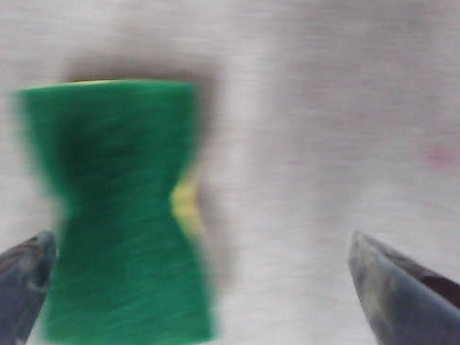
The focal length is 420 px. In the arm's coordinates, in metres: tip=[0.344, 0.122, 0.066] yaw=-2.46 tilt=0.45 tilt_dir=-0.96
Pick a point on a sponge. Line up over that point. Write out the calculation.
Sponge: pixel (112, 142)
Spot straight below the gripper: (198, 228)
Gap right in the image: about -0.033 m
Gap up in the image: about 0.034 m
Image right, in the arm's axes = (cos(yaw), sin(yaw)) = (cos(-2.46), sin(-2.46)) = (-0.777, -0.630)
Image up, in the arm's axes = (-sin(yaw), cos(yaw)) = (0.630, -0.777)
Move = gap right * image right + gap up * image up = -0.033 * (-0.777, -0.630) + 0.034 * (0.630, -0.777) = (0.047, -0.006) m
New position = tip + move = (0.344, 0.122) + (0.047, -0.006) = (0.391, 0.116) m
Distance to move = sqrt(0.047^2 + (-0.006)^2) = 0.047 m
Lined up to begin with (within 0.02 m)? 0.047 >= 0.02, so no
